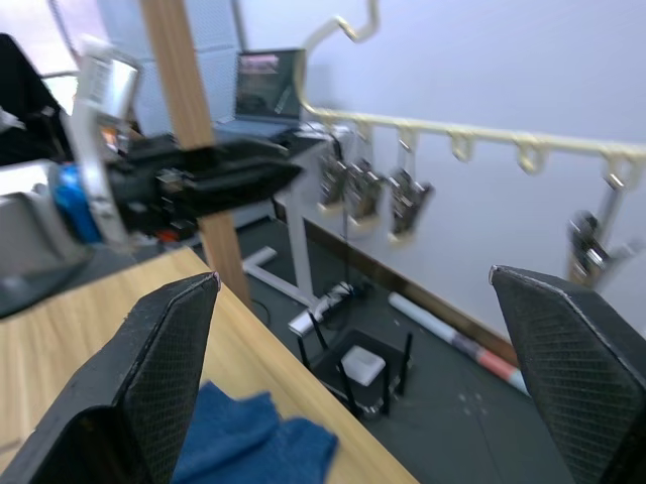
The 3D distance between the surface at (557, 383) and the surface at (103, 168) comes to 228 millimeters.
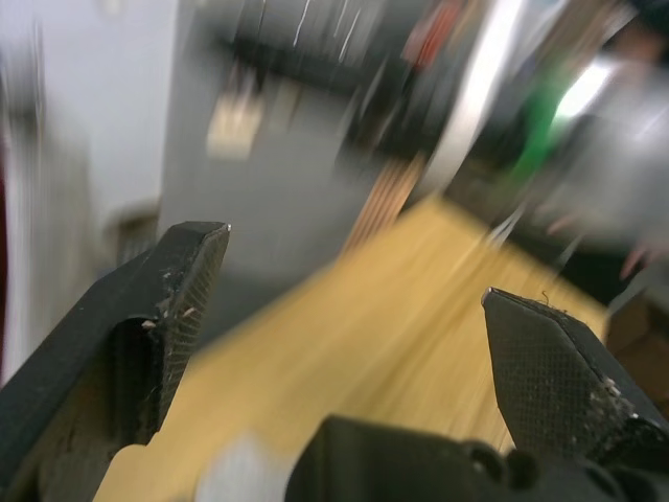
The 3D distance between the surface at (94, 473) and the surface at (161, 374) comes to 16 millimeters.
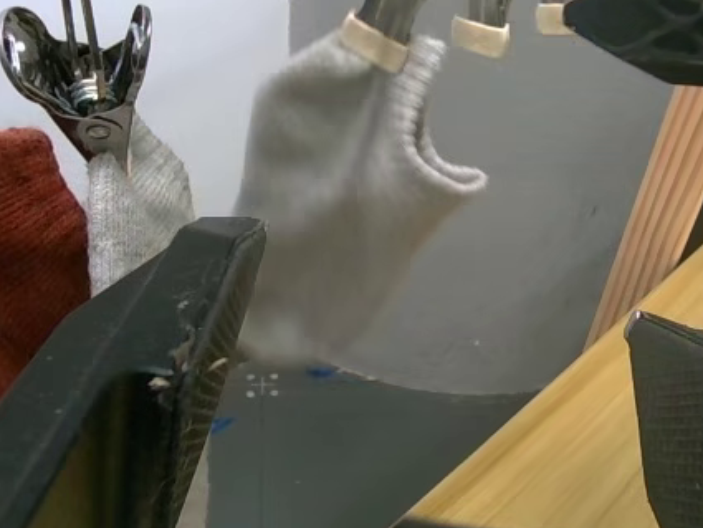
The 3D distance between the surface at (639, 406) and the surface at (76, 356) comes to 80 millimeters.
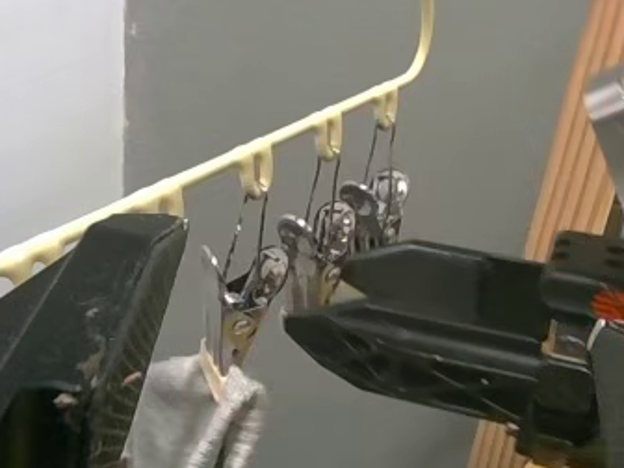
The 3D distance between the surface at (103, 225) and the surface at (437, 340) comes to 114 millimeters.
